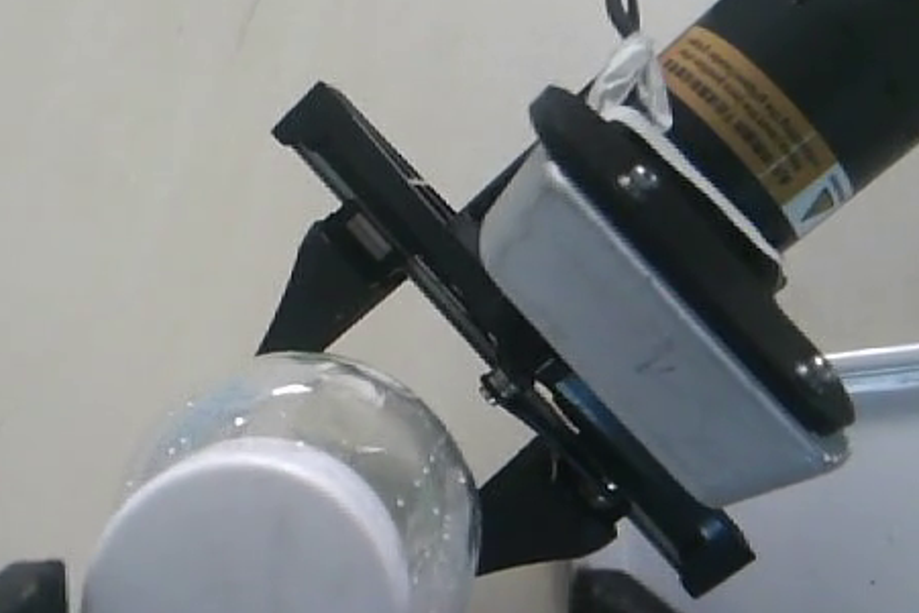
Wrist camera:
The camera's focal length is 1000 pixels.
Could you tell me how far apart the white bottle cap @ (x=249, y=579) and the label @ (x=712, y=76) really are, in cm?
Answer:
About 17.2 centimetres apart.
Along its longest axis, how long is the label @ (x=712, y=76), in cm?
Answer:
It comes to about 5.3 centimetres.
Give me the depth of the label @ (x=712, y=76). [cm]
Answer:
Approximately 22.3 centimetres.
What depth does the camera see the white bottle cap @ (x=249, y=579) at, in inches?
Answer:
About 4.3 inches.
